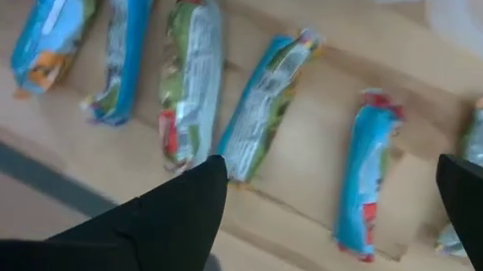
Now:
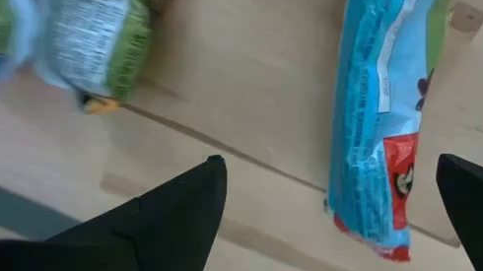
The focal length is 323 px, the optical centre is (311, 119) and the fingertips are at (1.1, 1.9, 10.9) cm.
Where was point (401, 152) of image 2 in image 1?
[370, 210]
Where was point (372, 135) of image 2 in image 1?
[358, 202]
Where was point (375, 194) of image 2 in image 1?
[358, 228]
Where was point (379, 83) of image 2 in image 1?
[360, 180]
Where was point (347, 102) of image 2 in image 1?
[348, 188]
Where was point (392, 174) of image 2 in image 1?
[366, 220]
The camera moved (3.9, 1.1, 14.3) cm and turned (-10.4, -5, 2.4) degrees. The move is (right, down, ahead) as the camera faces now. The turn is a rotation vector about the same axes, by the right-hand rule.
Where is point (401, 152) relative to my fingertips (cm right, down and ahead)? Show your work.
Match in image 1: (370, 210)
Lens distortion: small
With the camera's turn undone = (370, 210) rotated by (10.4, 5, -2.4) degrees = (400, 147)
Shift in y = 147 - 152 = -5 px, too small to triangulate
Depth: about 10.4 cm
Right of the camera = (x - centre x) * depth / focal length = (401 - 311) * 10.4 / 323 = 2.9 cm
Down from the camera = (y - centre y) * depth / focal length = (152 - 119) * 10.4 / 323 = 1.1 cm
From the fingertips = (right, down, depth) - fingertips = (2.9, 1.1, 10.4) - (1.1, 1.9, 10.9) = (1.8, -0.8, -0.5) cm
Between the fingers? yes
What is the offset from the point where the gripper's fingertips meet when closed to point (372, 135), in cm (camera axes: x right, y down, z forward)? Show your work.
Match in image 1: (358, 202)
Lens distortion: small, but there's too little parallax to triangulate reliably
Depth: about 9.9 cm
Right of the camera = (x - centre x) * depth / focal length = (372 - 311) * 9.9 / 323 = 1.9 cm
Down from the camera = (y - centre y) * depth / focal length = (135 - 119) * 9.9 / 323 = 0.5 cm
From the fingertips = (right, down, depth) - fingertips = (1.9, 0.5, 9.9) - (1.1, 1.9, 10.9) = (0.8, -1.4, -1.0) cm
Between the fingers? maybe
